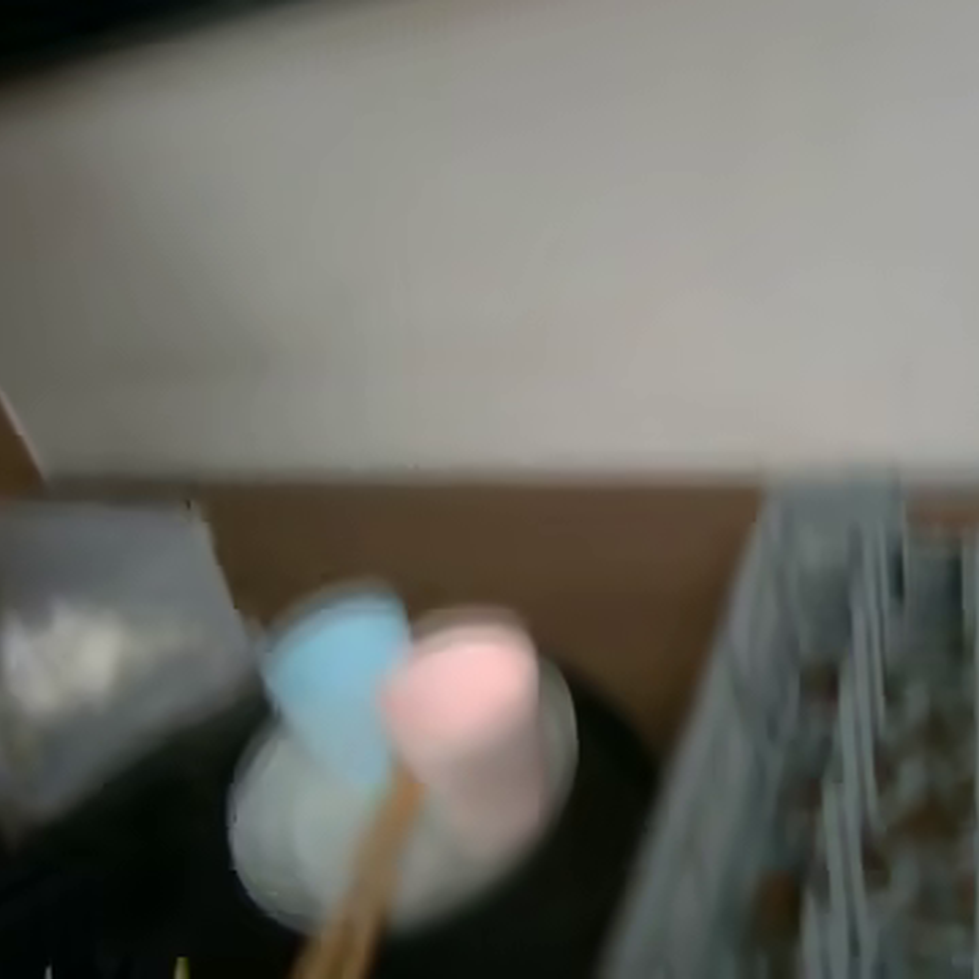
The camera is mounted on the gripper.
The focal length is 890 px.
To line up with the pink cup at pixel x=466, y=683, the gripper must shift left.
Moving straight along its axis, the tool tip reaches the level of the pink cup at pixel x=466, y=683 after 289 millimetres.
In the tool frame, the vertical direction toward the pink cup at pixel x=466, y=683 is down.
